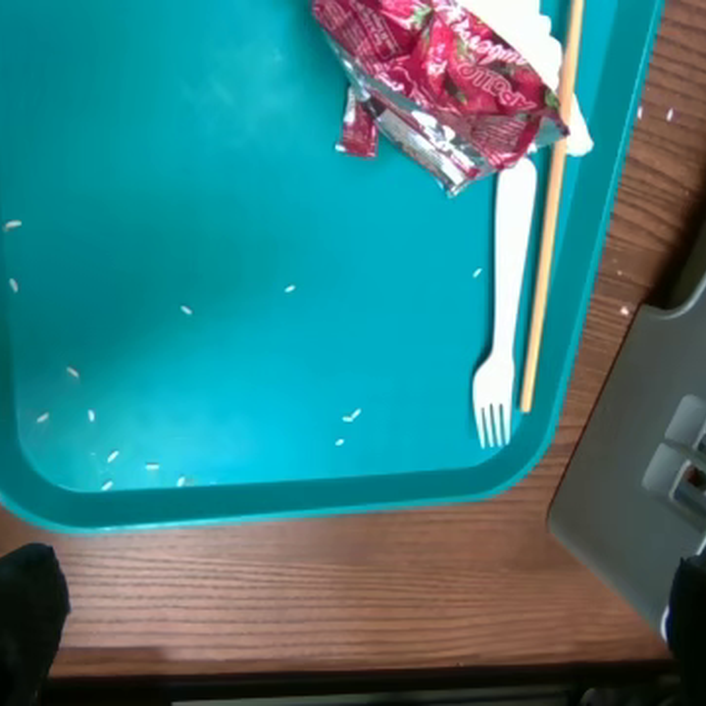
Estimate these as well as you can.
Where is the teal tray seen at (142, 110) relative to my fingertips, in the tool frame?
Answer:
left: 9.2 centimetres, up: 4.8 centimetres and forward: 20.5 centimetres
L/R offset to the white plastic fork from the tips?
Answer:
right: 6.8 centimetres
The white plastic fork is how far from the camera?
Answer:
36.8 centimetres
